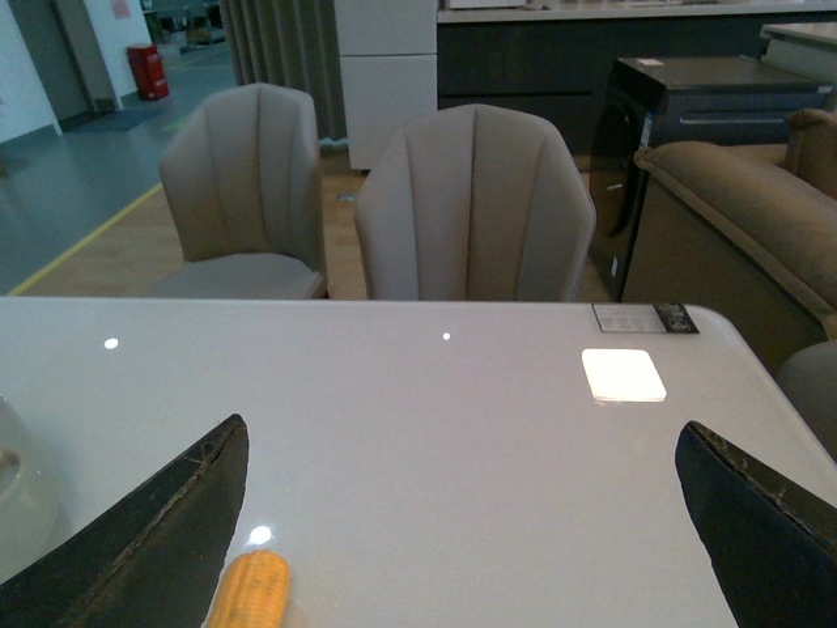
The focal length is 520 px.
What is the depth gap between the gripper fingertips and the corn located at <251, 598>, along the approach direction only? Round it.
Approx. 14cm.
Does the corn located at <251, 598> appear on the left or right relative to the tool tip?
Easy: left.
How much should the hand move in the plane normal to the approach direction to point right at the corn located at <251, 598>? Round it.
The gripper should go 13cm left and 29cm down.
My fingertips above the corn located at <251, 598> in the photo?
Yes.
